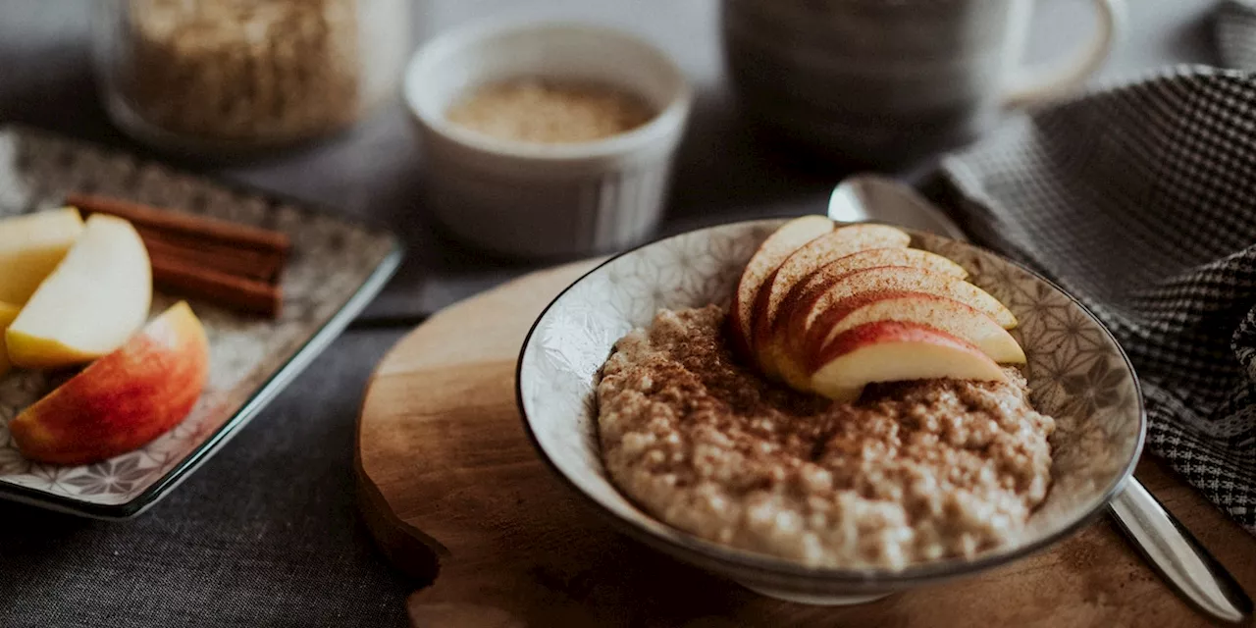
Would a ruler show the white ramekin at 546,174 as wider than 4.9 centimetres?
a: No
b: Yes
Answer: b: Yes
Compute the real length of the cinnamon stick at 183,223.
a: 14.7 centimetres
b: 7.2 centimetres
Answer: b: 7.2 centimetres
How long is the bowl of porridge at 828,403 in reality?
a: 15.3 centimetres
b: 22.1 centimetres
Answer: a: 15.3 centimetres
